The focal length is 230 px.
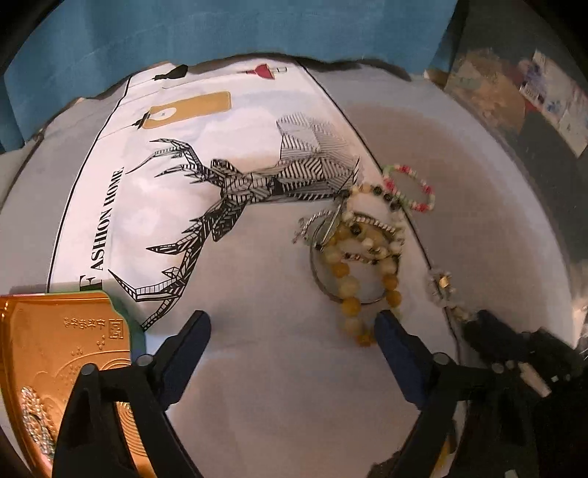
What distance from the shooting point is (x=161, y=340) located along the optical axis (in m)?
0.111

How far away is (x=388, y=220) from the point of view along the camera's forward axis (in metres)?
0.161

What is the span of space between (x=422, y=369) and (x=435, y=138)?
0.293 metres

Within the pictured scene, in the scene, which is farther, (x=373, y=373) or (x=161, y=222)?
(x=161, y=222)

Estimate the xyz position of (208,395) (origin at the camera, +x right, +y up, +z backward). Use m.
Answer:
(-0.047, -0.081, -0.101)

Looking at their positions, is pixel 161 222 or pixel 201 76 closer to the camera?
pixel 161 222

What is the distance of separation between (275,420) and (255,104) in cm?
28.9

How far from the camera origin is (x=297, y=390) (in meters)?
0.108

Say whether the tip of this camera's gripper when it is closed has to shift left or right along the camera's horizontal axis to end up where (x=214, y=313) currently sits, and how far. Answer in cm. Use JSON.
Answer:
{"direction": "left", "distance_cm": 4.5}

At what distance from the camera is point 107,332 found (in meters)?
0.096

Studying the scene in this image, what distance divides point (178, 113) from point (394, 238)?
0.867 ft

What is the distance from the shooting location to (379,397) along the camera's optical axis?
107mm

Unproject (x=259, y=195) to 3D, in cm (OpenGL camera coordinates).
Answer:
(-2.4, 4.0, -16.1)

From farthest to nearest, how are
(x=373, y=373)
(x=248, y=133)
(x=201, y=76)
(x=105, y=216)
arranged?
(x=201, y=76), (x=248, y=133), (x=105, y=216), (x=373, y=373)

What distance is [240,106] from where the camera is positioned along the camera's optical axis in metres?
0.217

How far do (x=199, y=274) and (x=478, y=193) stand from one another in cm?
29.5

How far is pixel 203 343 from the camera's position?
100 mm

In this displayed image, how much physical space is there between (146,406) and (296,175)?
0.172 metres

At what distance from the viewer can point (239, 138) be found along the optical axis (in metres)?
0.190

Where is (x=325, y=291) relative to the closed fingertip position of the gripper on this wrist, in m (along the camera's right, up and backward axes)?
(0.020, 0.010, -0.003)

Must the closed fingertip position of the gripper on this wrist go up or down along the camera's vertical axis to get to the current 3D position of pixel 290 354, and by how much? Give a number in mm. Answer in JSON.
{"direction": "down", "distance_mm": 24}

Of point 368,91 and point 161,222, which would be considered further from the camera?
point 368,91

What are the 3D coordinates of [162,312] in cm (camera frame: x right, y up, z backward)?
(-8.0, -3.9, -11.9)

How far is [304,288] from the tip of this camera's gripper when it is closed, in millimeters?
14

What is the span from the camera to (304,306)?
129 millimetres

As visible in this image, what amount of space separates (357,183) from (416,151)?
0.107 metres

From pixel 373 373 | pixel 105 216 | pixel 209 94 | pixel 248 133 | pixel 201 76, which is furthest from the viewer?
pixel 201 76
